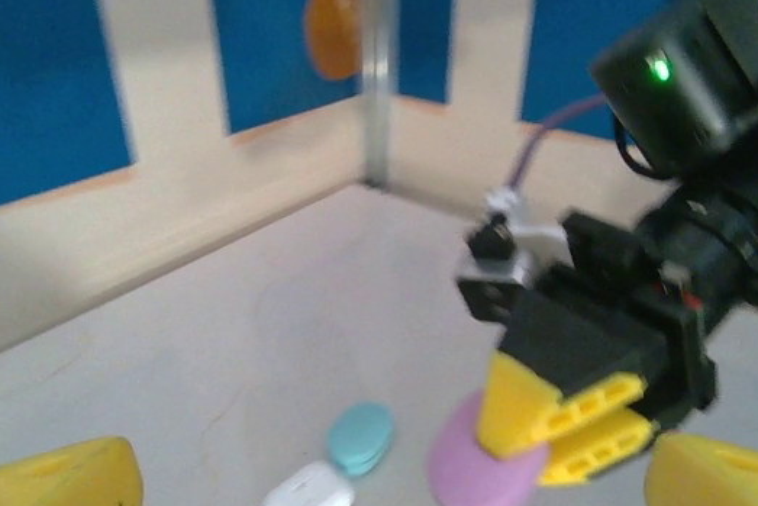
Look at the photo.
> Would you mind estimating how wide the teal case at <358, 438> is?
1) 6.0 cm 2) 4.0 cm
1
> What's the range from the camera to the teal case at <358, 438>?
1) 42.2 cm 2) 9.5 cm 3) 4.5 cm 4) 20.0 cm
1
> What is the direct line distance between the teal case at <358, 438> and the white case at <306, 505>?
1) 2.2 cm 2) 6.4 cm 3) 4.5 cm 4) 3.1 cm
2
